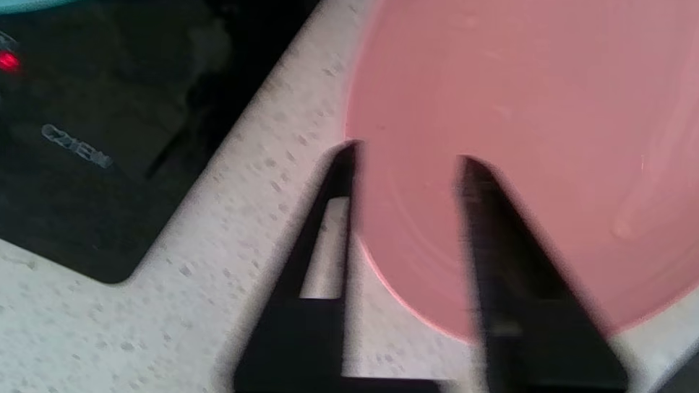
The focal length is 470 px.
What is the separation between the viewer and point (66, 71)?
0.149 meters

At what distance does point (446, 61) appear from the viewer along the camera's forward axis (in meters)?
0.169

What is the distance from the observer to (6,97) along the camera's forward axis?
148mm

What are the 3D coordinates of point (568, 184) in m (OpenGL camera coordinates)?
(0.096, 0.005, -0.200)

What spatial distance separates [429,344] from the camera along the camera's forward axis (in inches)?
9.12

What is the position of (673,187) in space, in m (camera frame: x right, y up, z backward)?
(0.151, 0.004, -0.211)

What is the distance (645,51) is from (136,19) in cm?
19.3

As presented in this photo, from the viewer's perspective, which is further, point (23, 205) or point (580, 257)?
point (580, 257)

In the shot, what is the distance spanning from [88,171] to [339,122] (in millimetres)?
90

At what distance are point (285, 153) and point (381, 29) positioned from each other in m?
0.058

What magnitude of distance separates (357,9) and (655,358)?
0.878ft

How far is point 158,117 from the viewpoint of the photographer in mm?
163

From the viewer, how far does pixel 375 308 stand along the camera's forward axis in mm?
216

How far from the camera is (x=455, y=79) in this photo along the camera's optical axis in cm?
17.2

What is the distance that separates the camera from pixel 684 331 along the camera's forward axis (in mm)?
272

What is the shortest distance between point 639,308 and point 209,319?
0.190m

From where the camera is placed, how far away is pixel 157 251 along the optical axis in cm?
18.3

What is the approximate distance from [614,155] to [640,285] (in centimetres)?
6.3

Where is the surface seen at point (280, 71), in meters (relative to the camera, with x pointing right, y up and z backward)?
(-0.024, 0.045, -0.168)
